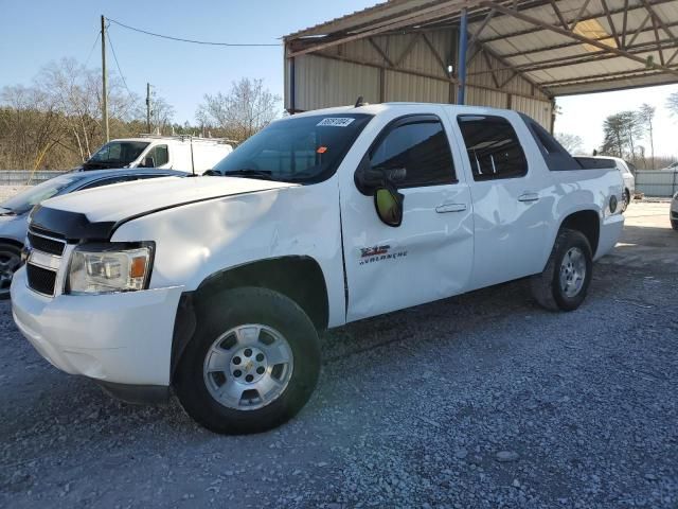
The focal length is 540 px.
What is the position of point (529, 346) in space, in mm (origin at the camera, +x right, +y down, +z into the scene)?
(1547, 746, 4375)

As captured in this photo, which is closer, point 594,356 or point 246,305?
point 246,305

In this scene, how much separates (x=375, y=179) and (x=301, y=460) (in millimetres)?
1684

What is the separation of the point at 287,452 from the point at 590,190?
13.0 ft

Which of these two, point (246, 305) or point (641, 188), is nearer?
point (246, 305)

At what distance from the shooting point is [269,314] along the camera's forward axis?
9.59ft

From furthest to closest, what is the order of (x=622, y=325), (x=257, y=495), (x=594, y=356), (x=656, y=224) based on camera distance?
1. (x=656, y=224)
2. (x=622, y=325)
3. (x=594, y=356)
4. (x=257, y=495)

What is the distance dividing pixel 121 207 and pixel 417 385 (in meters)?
2.19

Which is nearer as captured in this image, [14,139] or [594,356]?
[594,356]

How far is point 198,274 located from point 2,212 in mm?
5347

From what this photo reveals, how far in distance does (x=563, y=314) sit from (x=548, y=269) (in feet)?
1.81

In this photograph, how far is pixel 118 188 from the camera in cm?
341

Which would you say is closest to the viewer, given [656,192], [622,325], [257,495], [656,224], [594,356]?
[257,495]

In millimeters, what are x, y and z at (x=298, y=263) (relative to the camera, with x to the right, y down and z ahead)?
(-241, 53, 3184)

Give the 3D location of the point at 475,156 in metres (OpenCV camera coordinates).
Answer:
(1.07, -0.77, 4.22)

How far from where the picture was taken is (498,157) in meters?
4.45

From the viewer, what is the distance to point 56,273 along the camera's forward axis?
2.74 m

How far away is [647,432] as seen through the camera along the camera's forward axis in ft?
9.88

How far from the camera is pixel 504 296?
5.87 meters

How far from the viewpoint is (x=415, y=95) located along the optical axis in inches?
817

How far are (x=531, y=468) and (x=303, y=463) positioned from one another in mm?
1137

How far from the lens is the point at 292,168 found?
3.56 m

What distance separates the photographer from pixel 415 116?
3904 mm
